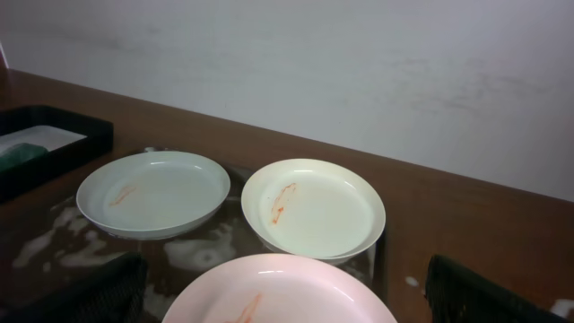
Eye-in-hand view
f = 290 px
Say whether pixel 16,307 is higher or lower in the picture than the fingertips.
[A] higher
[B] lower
B
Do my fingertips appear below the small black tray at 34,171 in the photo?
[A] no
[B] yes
B
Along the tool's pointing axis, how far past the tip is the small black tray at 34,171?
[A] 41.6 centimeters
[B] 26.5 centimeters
B
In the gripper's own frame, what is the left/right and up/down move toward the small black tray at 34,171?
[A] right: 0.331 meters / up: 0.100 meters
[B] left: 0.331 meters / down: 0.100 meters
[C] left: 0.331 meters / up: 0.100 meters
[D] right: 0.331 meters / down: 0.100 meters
B
